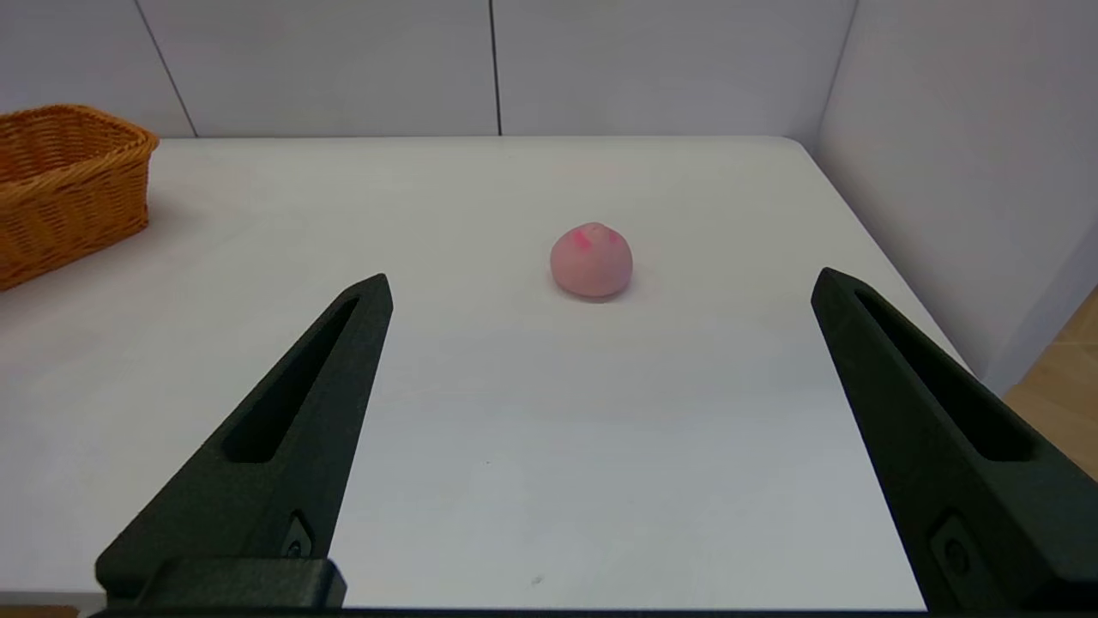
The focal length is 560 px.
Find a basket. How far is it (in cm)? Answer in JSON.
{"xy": [64, 184], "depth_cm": 43.1}
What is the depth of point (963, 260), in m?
0.393
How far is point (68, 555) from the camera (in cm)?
27.0
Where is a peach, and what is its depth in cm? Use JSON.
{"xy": [590, 261], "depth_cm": 40.1}
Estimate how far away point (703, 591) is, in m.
0.253
